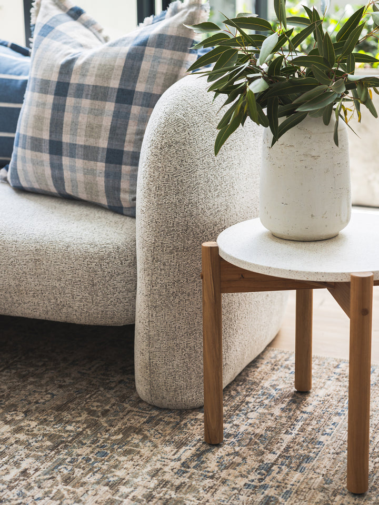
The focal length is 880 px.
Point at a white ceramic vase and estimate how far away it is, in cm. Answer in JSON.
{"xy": [306, 182], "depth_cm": 181.6}
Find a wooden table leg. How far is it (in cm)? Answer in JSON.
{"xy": [359, 381], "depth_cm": 174.3}
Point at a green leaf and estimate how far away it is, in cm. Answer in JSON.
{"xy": [292, 87], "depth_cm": 175.6}
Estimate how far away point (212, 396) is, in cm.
195.8
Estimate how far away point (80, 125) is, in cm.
233.7
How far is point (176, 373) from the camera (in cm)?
210.1
